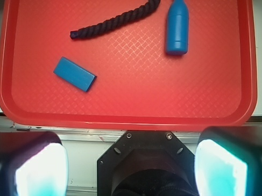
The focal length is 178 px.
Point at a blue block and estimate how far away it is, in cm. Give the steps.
Pixel: (74, 74)
Edge pixels: (57, 64), (91, 84)
Size in pixels = sqrt((91 - 57)**2 + (84 - 64)**2) = 39 px
True size ~ 6.4 cm
Depth = focal length * true size / size in pixels = 178 * 6.4 / 39 = 29.2 cm
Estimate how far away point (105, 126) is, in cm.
27.2
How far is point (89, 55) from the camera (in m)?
0.293
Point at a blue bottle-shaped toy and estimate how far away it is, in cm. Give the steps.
Pixel: (177, 19)
Edge pixels: (167, 19), (188, 19)
Size in pixels = 188 - 167 = 21 px
True size ~ 3.2 cm
Depth = focal length * true size / size in pixels = 178 * 3.2 / 21 = 27.1 cm
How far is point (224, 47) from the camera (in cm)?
29.1
